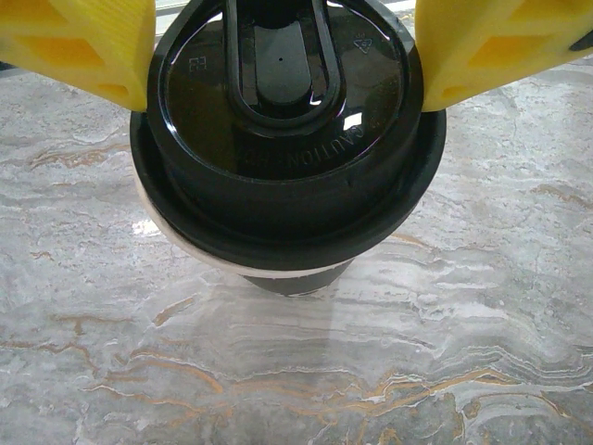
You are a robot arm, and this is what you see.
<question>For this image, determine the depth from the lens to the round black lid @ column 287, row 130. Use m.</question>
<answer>0.082 m.</answer>
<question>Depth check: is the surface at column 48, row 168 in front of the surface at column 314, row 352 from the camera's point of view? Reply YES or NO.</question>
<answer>NO.</answer>
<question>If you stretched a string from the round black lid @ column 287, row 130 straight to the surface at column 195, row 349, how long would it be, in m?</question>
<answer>0.149 m.</answer>
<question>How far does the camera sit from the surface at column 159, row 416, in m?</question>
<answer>0.180 m.</answer>
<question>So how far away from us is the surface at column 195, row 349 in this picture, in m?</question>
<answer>0.191 m.</answer>
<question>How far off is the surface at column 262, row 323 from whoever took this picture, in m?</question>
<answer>0.195 m.</answer>
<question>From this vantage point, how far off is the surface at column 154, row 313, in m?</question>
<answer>0.199 m.</answer>
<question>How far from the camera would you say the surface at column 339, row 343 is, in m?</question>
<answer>0.189 m.</answer>
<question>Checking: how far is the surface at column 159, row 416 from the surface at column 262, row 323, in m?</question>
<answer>0.068 m.</answer>
